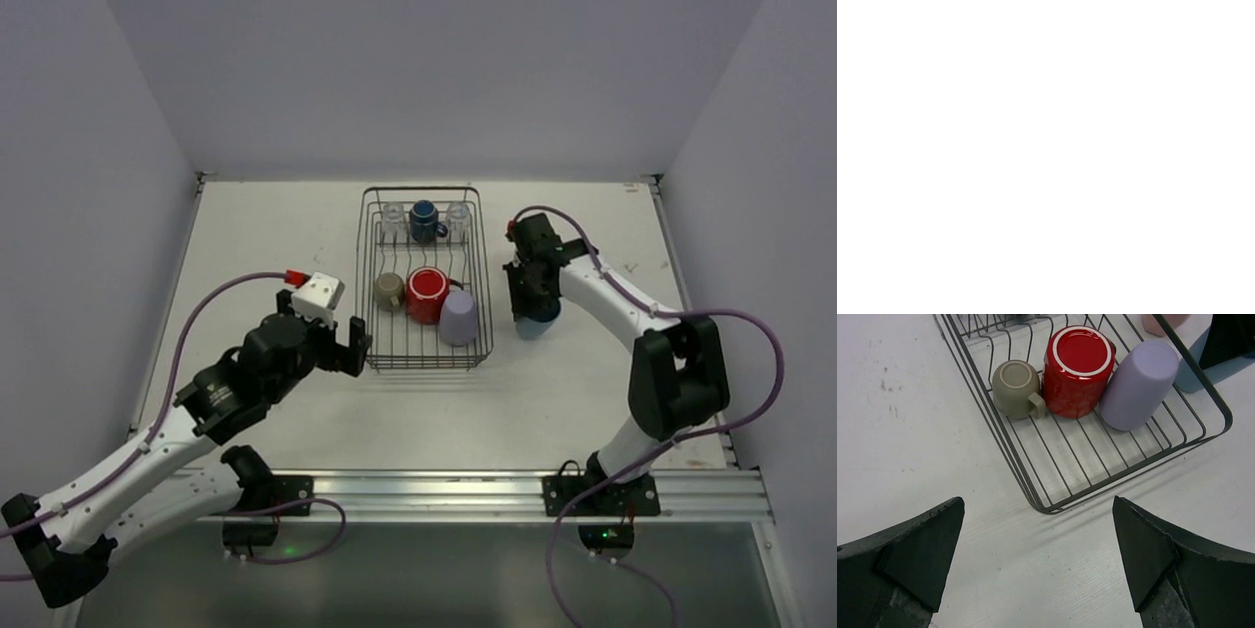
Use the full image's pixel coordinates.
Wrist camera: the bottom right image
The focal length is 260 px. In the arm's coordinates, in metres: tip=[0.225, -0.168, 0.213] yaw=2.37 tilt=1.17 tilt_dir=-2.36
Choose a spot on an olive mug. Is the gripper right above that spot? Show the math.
Olive mug: at (1015, 386)
Where the gripper would land: (1032, 540)
Gap right in the picture ≈ -0.028 m
Gap up in the picture ≈ 0.176 m
Picture right, in the arm's axes = (cos(yaw), sin(yaw)) = (cos(2.37), sin(2.37)) = (-0.717, 0.697)
Picture up, in the arm's axes = (-sin(yaw), cos(yaw)) = (-0.697, -0.717)
Move = gap right * picture right + gap up * picture up = -0.028 * (-0.717, 0.697) + 0.176 * (-0.697, -0.717) = (-0.103, -0.146) m
Goal = tip + move = (0.225, -0.168) + (-0.103, -0.146) = (0.122, -0.314) m
Length of the move = sqrt((-0.103)^2 + (-0.146)^2) = 0.179 m
Lined up (within 0.02 m)? 0.179 >= 0.02, so no
